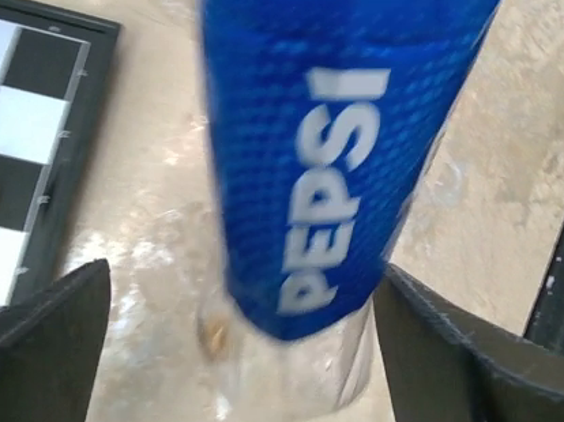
1. How far is the fingertip position from the Pepsi bottle located at (349,127)?
roughly 7.7 centimeters
